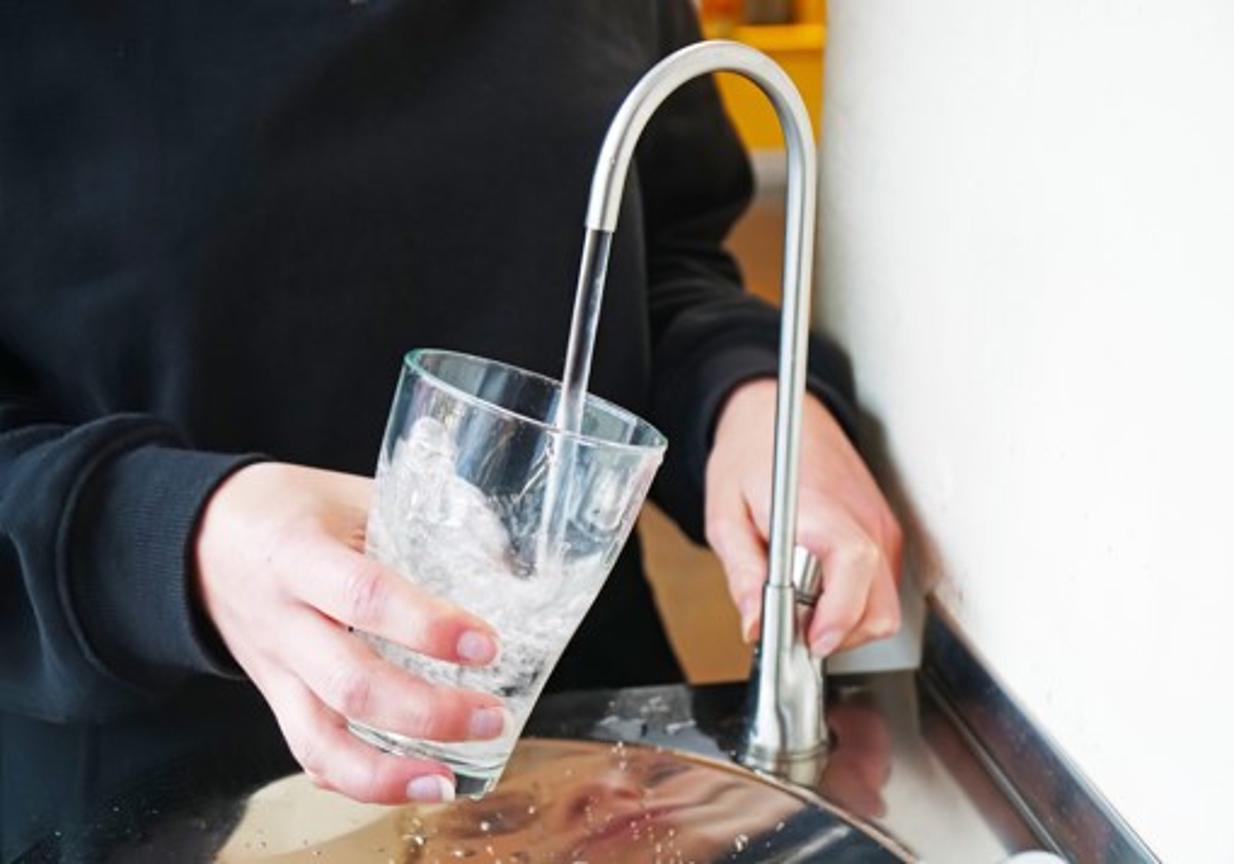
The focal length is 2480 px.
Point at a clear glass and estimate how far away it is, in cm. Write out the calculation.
Location: (502, 526)
Edges: (473, 792), (516, 371)
Span in the image = sqrt((516 - 473)^2 + (792 - 371)^2) = 423 px
True span: about 12.5 cm
Distance = focal length * true span / span in the image = 2480 * 12.5 / 423 = 73.3 cm
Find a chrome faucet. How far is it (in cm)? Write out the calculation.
Location: (790, 565)
Edges: (688, 49), (804, 782)
Span in the image = sqrt((804 - 688)^2 + (782 - 49)^2) = 742 px
True span: about 25.4 cm
Distance = focal length * true span / span in the image = 2480 * 25.4 / 742 = 84.9 cm
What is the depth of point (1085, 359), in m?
0.76
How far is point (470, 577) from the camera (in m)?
0.73
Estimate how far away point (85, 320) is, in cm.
89.6
